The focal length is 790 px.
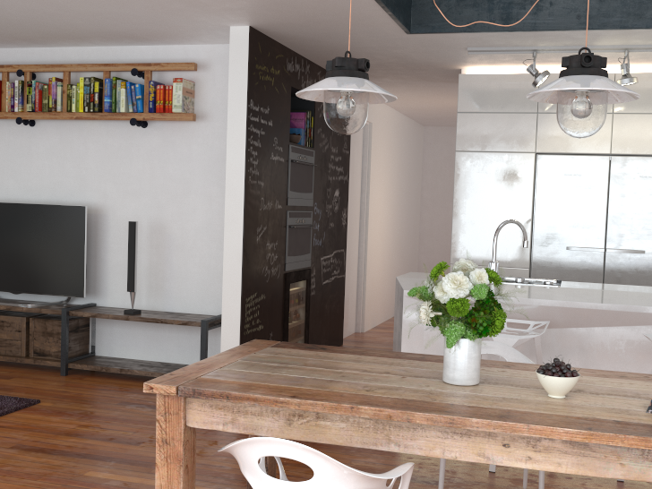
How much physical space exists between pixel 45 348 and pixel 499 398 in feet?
14.7

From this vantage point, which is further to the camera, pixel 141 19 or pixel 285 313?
pixel 285 313

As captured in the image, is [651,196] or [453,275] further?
[651,196]

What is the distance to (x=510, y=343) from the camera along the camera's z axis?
413 centimetres

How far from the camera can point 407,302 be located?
181 inches

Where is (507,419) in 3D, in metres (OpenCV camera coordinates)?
(0.54, 0.52, 2.32)

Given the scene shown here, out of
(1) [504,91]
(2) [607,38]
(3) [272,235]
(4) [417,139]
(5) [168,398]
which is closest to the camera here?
(5) [168,398]

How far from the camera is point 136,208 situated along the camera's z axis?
6.19 m

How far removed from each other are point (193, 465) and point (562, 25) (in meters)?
3.63

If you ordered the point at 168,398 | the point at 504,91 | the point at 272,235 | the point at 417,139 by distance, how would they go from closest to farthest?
the point at 168,398 < the point at 272,235 < the point at 504,91 < the point at 417,139

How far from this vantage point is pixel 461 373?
274 cm

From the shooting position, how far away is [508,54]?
221 inches

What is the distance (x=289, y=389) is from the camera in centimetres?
263

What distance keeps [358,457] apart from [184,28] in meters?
3.08

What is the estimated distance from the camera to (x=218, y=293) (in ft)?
19.7

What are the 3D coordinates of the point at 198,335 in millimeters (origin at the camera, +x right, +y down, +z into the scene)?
(-967, 691, 6069)

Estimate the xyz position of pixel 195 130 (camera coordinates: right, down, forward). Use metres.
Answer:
(-0.98, -0.86, 6.01)

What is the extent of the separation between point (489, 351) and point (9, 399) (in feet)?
10.4

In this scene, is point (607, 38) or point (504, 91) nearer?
point (607, 38)

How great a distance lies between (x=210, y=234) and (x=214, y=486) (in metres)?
2.58

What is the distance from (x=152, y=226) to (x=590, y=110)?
13.8 ft

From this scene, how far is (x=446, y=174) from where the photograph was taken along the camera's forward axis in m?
11.0

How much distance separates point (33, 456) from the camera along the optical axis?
4.13 m
